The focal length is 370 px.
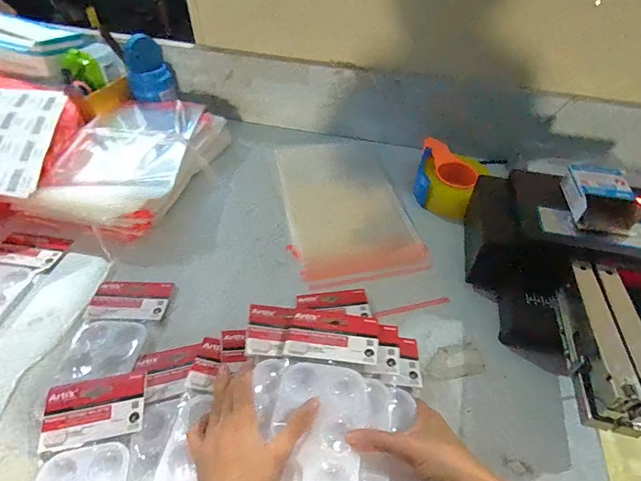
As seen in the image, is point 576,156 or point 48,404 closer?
point 48,404

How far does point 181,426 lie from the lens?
14.92 inches

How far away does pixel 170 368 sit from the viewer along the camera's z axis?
46.4cm

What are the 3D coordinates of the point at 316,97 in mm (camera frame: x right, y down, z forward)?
(-7, -307, 803)

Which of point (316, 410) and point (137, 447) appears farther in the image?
point (137, 447)

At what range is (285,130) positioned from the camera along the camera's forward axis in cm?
88.1

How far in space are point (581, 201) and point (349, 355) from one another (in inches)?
14.35

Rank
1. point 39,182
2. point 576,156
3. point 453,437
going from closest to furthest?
point 453,437 → point 39,182 → point 576,156

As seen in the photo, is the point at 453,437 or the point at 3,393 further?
the point at 3,393

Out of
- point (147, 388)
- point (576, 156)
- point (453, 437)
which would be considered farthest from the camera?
point (576, 156)

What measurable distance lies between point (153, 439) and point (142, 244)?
0.300 meters

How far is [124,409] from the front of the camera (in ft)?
1.353

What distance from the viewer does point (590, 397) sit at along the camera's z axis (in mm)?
366

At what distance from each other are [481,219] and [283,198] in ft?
1.116

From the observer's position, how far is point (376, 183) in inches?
28.59

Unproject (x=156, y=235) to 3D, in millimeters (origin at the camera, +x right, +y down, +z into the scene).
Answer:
(-261, -9, 613)

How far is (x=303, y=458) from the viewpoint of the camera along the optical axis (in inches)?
13.15

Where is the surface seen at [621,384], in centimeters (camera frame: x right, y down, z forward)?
(28.3, 13.4, 33.4)

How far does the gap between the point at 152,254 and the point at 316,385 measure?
1.161 ft

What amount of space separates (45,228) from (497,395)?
72.8 cm

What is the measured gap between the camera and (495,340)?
1.601 feet

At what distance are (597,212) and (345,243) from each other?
35.3 cm

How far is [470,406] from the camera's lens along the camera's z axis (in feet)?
1.416
